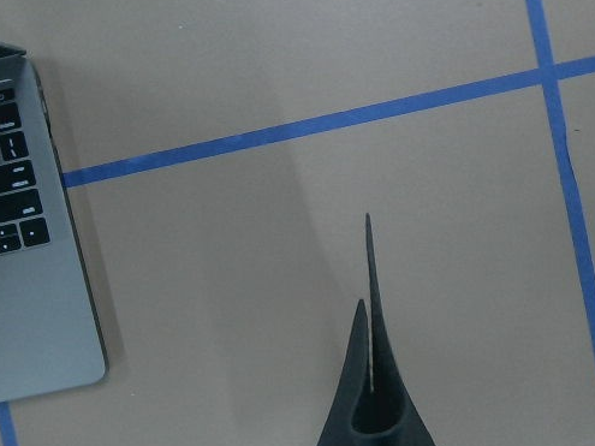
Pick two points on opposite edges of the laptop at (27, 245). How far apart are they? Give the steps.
True size ≈ 21.5 cm
Edge pixels: (27, 59), (27, 396)
Apparent size = 396 - 59 = 337 px
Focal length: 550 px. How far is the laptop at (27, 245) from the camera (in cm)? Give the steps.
Depth = focal length · true size / apparent size = 550 · 21.5 / 337 = 35.1 cm
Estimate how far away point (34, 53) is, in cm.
35.4
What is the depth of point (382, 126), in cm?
35.1
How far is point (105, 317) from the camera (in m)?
0.361
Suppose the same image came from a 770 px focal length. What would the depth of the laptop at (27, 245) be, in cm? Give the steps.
Depth = focal length · true size / apparent size = 770 · 21.5 / 337 = 49.1 cm
